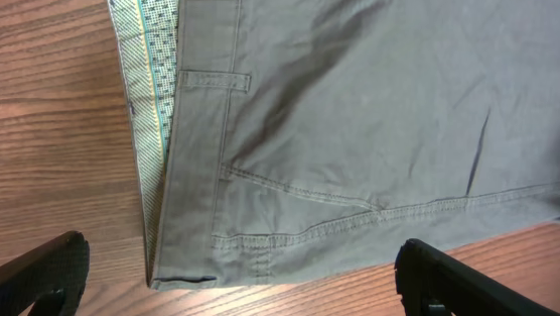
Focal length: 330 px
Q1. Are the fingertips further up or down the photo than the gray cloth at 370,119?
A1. Down

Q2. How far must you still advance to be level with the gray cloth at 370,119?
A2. 6.8 inches

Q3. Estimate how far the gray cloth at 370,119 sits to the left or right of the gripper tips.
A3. Right: 4.0 inches

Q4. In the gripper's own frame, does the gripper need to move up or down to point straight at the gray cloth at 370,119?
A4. Down

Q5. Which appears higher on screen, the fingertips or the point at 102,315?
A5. The fingertips

